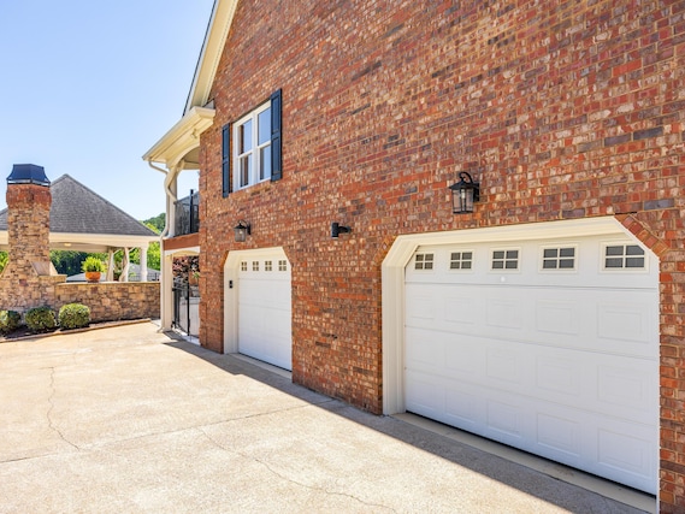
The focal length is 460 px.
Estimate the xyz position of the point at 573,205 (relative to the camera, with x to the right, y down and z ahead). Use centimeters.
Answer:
(198, -44, 389)

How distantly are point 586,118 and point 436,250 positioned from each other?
7.65 ft

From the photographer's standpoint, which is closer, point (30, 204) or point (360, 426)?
point (360, 426)

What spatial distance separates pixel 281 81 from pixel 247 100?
1.52 meters

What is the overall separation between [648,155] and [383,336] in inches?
141

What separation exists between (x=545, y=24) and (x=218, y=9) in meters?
8.23

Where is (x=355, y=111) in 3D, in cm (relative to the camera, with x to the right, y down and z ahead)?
(19, -204, 637)

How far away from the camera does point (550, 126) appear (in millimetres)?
4077

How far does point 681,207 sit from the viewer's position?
3.23m

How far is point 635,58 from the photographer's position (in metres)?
3.55

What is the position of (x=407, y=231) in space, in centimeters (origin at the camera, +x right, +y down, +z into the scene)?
(78, -30, 546)

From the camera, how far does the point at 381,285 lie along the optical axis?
599 centimetres

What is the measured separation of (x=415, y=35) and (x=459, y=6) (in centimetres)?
65

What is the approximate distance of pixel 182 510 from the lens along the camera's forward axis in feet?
11.9

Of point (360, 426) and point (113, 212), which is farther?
point (113, 212)

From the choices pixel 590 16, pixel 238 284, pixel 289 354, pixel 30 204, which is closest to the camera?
pixel 590 16

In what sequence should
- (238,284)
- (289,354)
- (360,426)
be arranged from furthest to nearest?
(238,284)
(289,354)
(360,426)

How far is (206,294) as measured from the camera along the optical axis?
36.6 ft

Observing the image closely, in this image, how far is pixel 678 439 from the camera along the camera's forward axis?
326 cm

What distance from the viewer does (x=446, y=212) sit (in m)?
5.01

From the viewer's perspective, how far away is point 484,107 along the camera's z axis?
4.65 metres

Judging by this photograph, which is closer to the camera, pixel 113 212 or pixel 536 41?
pixel 536 41

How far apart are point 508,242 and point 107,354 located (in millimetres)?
9541
